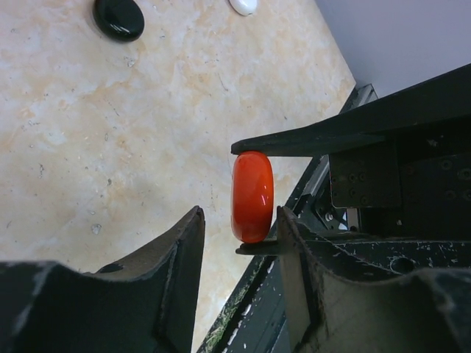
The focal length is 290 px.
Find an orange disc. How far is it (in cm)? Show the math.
Location: (252, 176)
Edge pixels: (251, 243), (253, 151)
Apparent size = sqrt((253 - 251)**2 + (243 - 151)**2) = 92 px
Physical size ~ 4.6 cm
Depth = focal length * physical size / apparent size = 290 * 4.6 / 92 = 14.5 cm
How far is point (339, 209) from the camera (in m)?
0.492
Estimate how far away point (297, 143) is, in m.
0.151
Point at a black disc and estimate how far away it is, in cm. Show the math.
Location: (118, 18)
Edge pixels: (95, 20), (143, 20)
Apparent size = 143 - 95 = 48 px
Physical size ~ 4.6 cm
Depth = focal length * physical size / apparent size = 290 * 4.6 / 48 = 27.8 cm
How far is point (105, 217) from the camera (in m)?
0.259
